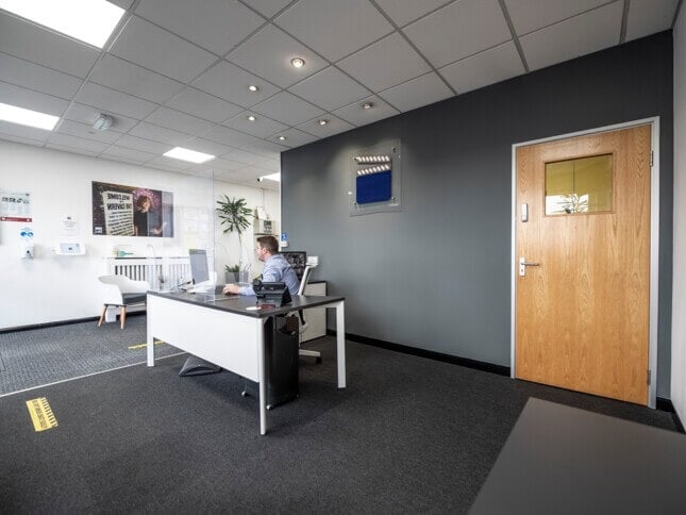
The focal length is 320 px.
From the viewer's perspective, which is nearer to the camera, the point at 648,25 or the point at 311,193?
the point at 648,25

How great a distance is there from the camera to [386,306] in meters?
3.77

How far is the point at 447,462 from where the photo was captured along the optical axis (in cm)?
177

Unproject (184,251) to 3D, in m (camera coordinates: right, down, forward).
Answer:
(-2.80, -0.11, 5.70)

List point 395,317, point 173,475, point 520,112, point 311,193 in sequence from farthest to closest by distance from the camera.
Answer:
point 311,193, point 395,317, point 520,112, point 173,475

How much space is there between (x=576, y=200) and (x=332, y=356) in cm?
278

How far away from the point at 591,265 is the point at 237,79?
346cm

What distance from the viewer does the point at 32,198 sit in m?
4.82

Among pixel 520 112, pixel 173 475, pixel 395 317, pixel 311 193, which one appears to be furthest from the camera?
pixel 311 193

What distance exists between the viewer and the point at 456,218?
3224mm

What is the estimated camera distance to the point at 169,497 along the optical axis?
156 centimetres

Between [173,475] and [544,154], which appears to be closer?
[173,475]

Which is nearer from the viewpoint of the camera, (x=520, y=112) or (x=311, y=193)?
(x=520, y=112)

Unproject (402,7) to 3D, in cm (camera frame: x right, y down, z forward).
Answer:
(40, -165, 207)

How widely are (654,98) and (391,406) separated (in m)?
3.02

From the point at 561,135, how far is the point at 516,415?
2294 millimetres

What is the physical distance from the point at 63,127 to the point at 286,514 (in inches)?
196

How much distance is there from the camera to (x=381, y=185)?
378 cm

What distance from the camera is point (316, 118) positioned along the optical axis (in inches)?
148

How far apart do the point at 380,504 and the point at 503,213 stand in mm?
2519

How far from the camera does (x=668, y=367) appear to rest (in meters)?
2.22

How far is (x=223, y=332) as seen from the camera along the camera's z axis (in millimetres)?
2323

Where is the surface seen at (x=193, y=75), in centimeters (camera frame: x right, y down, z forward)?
(-134, -163, 287)
